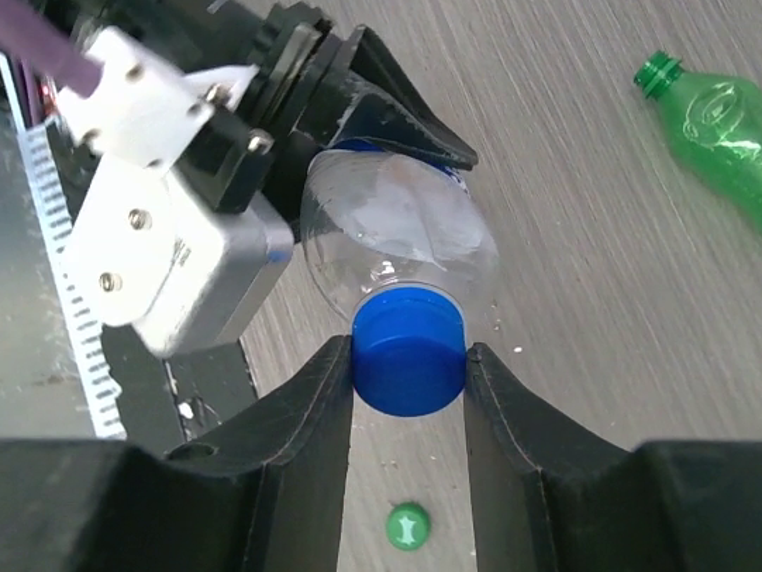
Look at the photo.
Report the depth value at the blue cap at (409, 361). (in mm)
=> 133
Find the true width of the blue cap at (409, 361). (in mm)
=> 27
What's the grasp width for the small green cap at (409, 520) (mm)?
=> 30
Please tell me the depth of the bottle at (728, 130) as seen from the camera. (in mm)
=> 346
